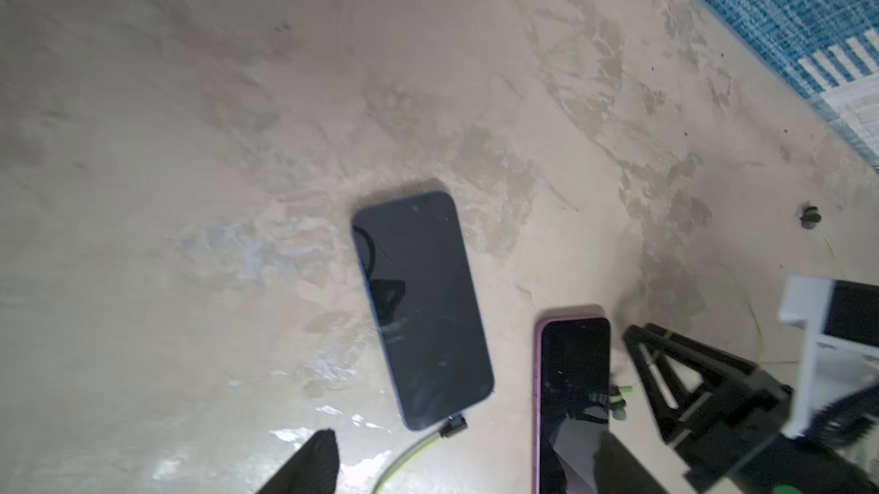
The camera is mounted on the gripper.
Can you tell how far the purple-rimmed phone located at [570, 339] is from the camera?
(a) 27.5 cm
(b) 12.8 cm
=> a
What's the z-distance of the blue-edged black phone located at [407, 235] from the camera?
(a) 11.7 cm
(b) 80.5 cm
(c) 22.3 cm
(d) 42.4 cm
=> c
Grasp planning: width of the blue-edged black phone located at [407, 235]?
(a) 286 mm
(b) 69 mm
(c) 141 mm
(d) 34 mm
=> b
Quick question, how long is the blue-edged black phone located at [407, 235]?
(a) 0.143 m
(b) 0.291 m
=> a
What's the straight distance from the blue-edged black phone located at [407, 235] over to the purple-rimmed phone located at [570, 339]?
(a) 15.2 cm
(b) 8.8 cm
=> a
